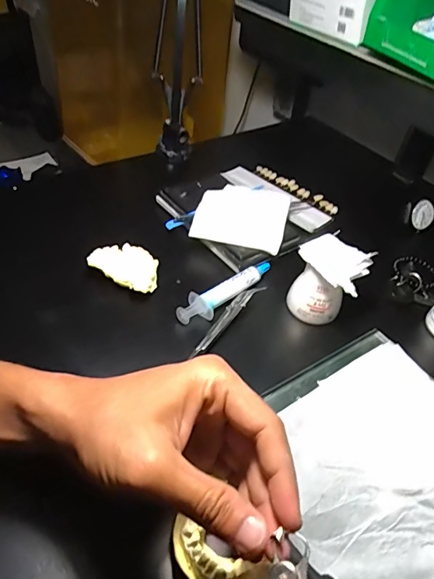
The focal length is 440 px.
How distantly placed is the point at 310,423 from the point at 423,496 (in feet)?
0.273

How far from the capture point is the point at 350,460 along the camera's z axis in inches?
11.77

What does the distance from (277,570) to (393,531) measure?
0.382ft

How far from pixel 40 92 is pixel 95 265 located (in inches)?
31.00

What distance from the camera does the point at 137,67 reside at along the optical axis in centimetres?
72.8

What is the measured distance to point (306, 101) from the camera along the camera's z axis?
0.738m

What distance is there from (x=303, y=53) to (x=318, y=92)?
71 millimetres

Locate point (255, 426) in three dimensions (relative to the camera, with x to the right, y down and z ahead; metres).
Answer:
(0.019, 0.069, 0.217)

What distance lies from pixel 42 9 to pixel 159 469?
33.22 inches

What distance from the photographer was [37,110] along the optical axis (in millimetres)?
1020

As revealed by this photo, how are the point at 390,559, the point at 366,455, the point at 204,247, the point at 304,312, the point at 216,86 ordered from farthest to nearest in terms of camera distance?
the point at 216,86, the point at 204,247, the point at 304,312, the point at 366,455, the point at 390,559

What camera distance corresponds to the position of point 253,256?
44.7 cm

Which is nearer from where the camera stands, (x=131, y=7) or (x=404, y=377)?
(x=404, y=377)

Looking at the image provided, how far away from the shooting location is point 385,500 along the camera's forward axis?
281 mm

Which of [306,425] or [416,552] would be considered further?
[306,425]

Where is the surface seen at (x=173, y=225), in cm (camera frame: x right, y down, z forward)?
(-4.5, -6.7, 45.8)

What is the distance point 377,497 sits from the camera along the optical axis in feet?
0.925

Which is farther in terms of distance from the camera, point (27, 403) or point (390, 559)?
point (390, 559)

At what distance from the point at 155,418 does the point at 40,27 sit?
0.854m

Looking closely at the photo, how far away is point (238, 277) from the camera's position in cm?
41.7

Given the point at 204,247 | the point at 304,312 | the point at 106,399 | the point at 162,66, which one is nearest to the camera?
the point at 106,399

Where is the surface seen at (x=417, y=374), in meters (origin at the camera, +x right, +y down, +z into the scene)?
(0.166, 0.071, 0.359)

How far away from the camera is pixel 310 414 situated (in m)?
0.323
